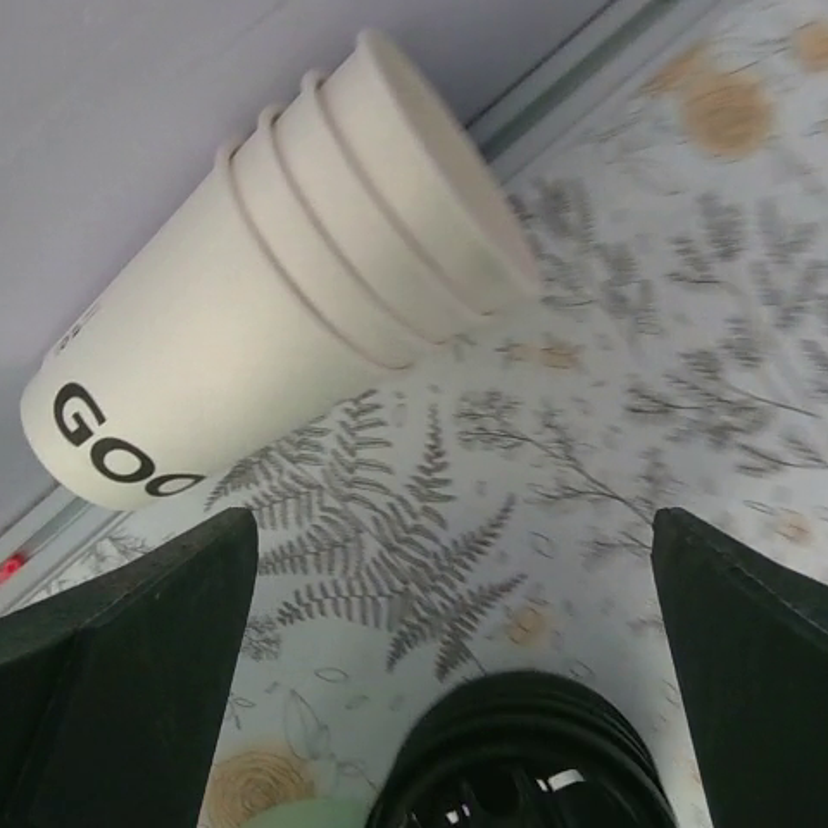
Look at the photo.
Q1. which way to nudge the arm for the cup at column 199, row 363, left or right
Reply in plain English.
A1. In the photo, the cup at column 199, row 363 is found to the left of the gripper.

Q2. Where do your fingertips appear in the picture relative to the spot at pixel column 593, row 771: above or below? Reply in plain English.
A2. The fingertips appear above the spot at pixel column 593, row 771 in the picture.

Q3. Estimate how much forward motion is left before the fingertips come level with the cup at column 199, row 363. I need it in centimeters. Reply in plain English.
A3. The gripper's remaining advance to be level with the cup at column 199, row 363 is 6.4 centimetres.

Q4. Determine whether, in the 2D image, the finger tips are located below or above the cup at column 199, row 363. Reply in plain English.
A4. In the 2D image, the finger tips are below the cup at column 199, row 363.

